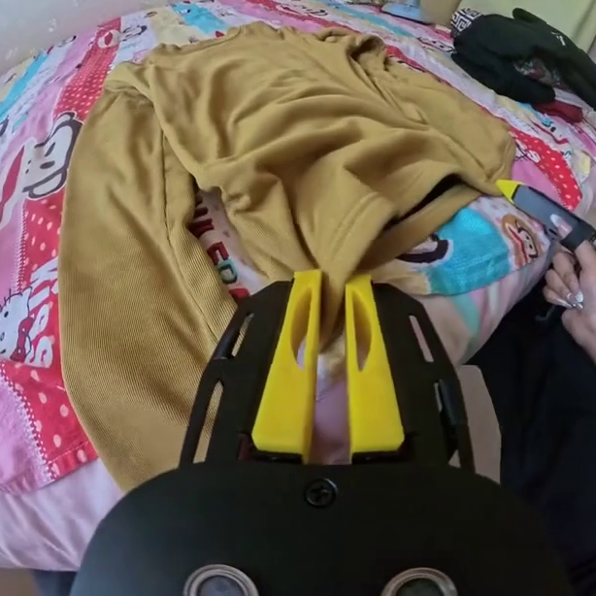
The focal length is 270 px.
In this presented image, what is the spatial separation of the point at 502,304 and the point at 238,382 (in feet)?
0.887

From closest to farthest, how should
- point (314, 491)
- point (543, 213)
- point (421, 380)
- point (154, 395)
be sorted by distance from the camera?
point (314, 491) < point (421, 380) < point (154, 395) < point (543, 213)

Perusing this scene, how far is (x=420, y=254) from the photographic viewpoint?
220 mm

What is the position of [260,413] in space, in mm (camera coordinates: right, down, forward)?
(-11, 31, 71)

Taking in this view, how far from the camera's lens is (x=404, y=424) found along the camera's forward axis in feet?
0.213

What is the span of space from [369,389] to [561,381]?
35.4cm

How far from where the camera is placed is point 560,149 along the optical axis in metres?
0.345

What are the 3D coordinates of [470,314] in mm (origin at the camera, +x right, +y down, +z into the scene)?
(154, 17, 215)

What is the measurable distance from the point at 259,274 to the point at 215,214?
73 millimetres

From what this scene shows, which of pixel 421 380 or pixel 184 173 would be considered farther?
pixel 184 173

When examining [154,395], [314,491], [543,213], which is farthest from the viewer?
[543,213]

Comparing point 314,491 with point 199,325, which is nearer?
point 314,491

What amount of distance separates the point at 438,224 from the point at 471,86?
0.630 metres

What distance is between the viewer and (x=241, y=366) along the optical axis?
0.084m

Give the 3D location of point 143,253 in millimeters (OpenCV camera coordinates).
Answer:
(-128, -34, 206)

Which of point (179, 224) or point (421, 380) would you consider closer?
point (421, 380)

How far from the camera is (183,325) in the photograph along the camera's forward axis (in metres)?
0.179

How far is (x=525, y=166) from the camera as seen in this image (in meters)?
0.308

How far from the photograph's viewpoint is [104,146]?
0.261m

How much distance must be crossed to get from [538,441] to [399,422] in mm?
367

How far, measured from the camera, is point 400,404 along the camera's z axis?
70 mm

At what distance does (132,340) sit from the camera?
172 mm

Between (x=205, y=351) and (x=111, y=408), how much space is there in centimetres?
7.6
